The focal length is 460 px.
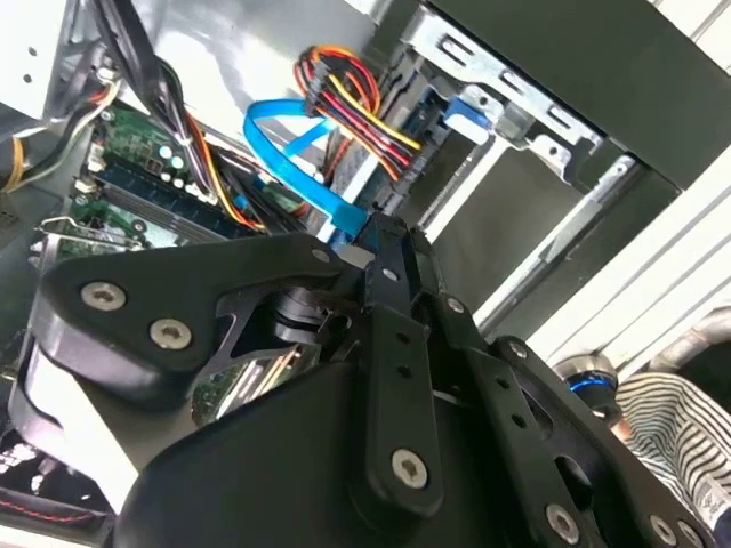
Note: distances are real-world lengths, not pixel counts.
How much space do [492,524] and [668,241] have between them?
408 millimetres

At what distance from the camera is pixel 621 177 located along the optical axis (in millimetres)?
173

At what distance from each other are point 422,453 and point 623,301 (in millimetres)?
428

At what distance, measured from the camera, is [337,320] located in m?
0.11

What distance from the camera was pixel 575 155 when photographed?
0.17 m

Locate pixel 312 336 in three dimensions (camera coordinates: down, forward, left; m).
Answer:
(0.015, 0.109, 0.012)

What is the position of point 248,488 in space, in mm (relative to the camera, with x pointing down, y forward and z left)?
(28, 58, 15)

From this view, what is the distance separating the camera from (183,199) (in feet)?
1.06

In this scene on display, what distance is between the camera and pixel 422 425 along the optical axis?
0.07m

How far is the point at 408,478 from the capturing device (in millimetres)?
62

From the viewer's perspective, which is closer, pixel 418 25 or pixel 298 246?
pixel 298 246

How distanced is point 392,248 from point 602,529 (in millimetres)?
84

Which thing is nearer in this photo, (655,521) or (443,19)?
(655,521)

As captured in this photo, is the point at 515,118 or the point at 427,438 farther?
the point at 515,118

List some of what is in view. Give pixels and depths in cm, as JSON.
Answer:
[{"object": "striped sleeve", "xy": [674, 422], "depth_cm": 73.4}]

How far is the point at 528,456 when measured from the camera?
7.5 cm

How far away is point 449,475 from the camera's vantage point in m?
0.07
